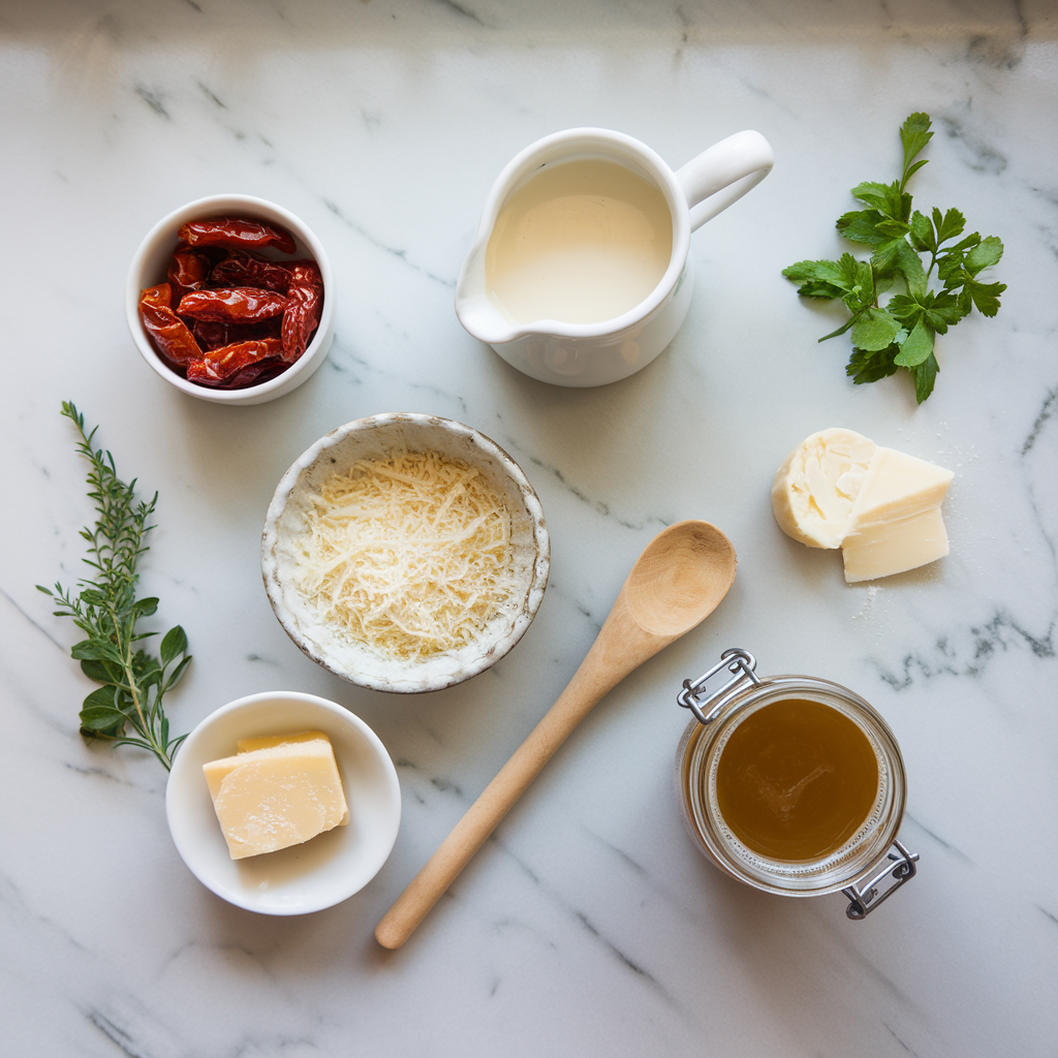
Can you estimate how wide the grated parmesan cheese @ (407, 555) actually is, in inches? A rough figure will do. 4 in
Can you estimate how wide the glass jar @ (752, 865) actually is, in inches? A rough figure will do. 4 in
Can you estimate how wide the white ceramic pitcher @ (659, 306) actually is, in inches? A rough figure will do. 4 in
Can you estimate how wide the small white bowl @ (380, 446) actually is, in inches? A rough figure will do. 5 in
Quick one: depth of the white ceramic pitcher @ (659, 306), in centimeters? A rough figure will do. 48 cm
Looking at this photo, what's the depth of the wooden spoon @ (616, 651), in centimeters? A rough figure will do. 53 cm
